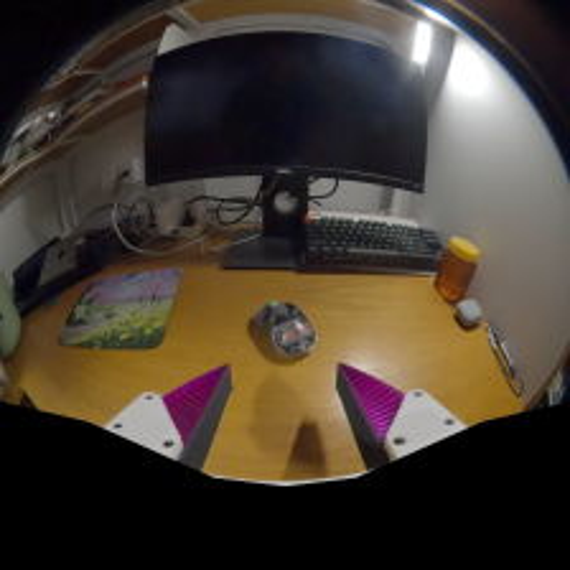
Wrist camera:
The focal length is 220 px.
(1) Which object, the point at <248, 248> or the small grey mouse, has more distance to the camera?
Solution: The point at <248, 248>.
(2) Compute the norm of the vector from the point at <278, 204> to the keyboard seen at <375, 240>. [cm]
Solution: 24 cm.
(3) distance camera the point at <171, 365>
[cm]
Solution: 25 cm.
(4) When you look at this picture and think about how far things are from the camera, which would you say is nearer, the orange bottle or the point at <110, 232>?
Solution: The orange bottle.
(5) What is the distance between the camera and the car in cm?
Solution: Car not visible.
